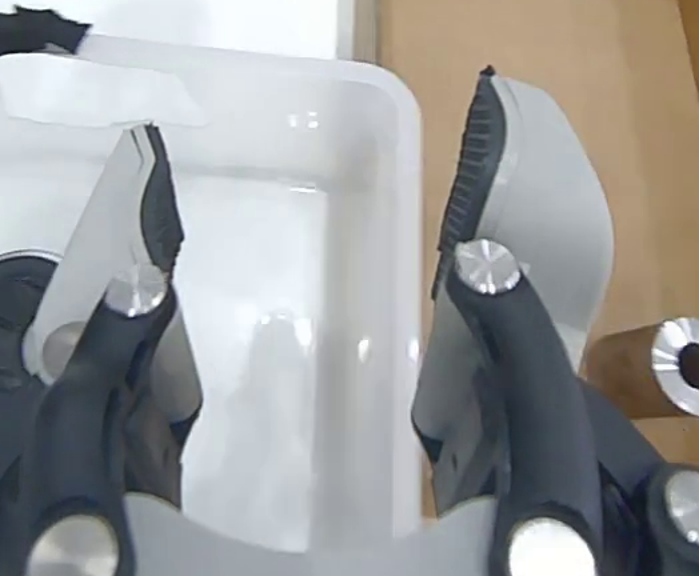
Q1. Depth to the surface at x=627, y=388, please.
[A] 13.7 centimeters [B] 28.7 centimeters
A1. [B] 28.7 centimeters

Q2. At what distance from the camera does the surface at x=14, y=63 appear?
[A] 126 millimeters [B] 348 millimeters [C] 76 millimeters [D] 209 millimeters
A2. [D] 209 millimeters

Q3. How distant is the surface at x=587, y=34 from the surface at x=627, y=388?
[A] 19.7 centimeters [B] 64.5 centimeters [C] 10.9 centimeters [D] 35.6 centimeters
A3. [A] 19.7 centimeters

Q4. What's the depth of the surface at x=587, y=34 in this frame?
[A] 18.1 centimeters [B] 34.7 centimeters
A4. [B] 34.7 centimeters

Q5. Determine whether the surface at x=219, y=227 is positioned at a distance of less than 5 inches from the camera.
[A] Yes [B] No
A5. [B] No

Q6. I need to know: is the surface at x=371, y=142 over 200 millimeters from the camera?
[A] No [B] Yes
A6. [B] Yes

